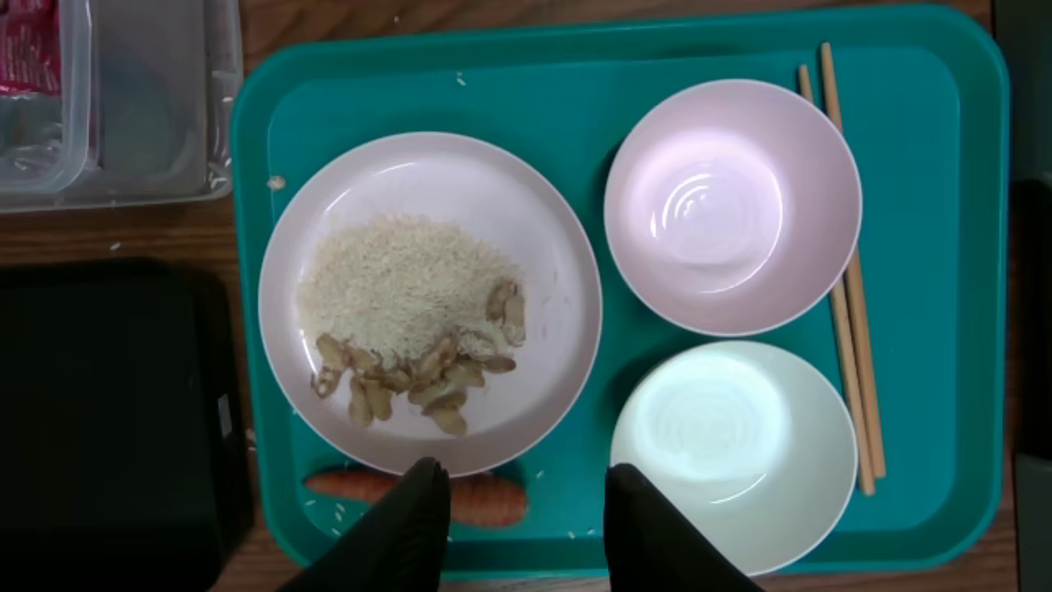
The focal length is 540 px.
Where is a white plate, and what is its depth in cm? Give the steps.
Position in the image: (444, 178)
Edge pixels: (258, 304), (600, 304)
Size in pixels = 600 - 258 = 342 px
Physical size ≈ 18.8 cm
Depth = focal length · physical size / size in pixels = 540 · 18.8 / 342 = 29.7 cm
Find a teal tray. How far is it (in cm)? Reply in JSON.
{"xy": [564, 83], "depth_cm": 29.4}
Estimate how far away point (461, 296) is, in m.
0.298
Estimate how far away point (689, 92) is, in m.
0.250
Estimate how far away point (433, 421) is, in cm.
31.1
